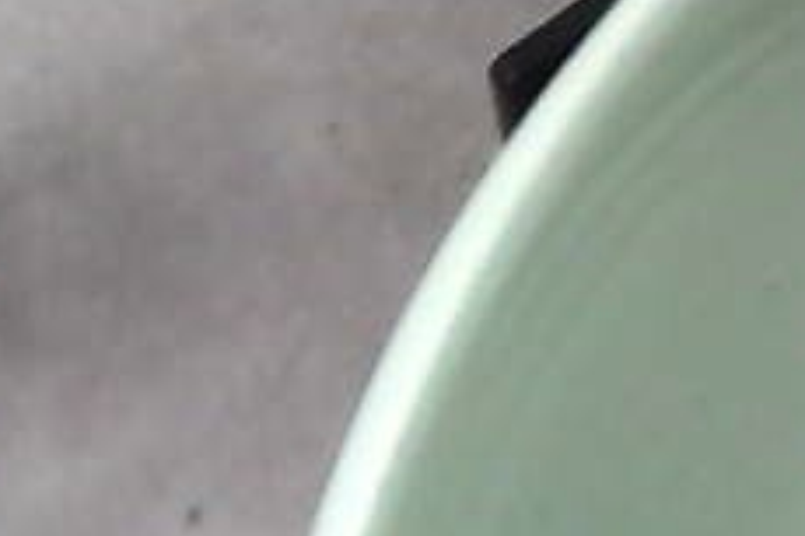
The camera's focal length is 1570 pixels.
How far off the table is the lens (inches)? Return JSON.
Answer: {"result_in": 15.3}
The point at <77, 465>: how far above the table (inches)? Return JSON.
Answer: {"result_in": 0.0}
